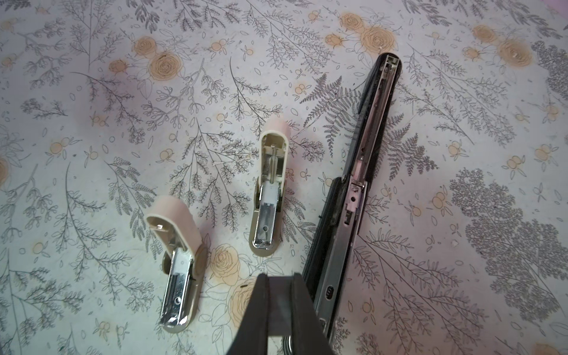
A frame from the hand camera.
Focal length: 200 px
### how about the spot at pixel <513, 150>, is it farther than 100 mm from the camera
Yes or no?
yes

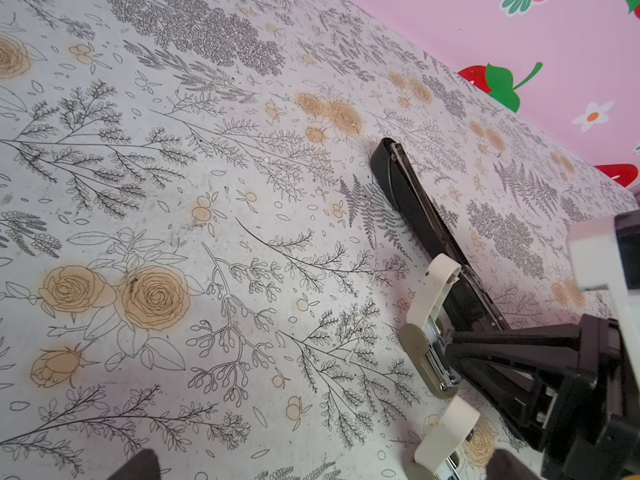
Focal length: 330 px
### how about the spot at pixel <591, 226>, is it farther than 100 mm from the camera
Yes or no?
yes

